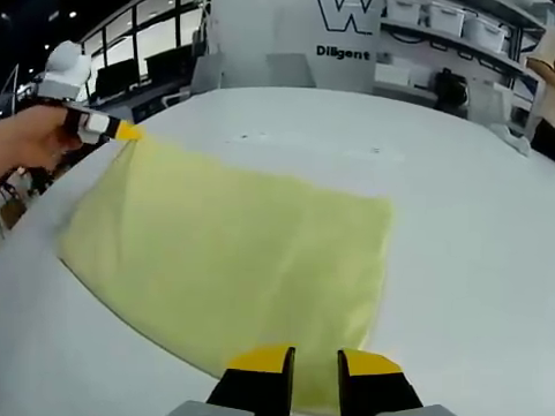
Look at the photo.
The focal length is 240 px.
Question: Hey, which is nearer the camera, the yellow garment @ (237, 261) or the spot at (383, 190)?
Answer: yellow garment @ (237, 261)

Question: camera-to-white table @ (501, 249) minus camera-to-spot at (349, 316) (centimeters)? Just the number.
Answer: 4.1

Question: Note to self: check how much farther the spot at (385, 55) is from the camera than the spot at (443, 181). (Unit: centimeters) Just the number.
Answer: 136.2

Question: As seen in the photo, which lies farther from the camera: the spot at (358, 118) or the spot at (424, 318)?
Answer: spot at (358, 118)

